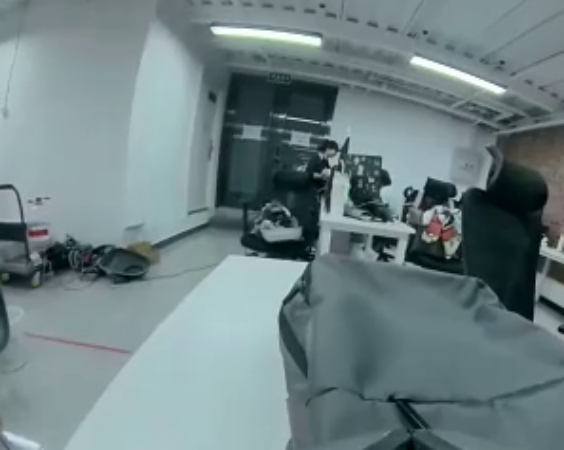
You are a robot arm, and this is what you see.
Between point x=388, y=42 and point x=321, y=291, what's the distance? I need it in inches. Around 148.9 in
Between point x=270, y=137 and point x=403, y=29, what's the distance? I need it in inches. Around 112.0 in
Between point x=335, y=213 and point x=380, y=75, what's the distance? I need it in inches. Around 140.5 in
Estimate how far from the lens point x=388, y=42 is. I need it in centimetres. Around 311.7 cm
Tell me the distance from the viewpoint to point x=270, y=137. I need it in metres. Around 5.296 m
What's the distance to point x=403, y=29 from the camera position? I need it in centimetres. Around 296.3 cm
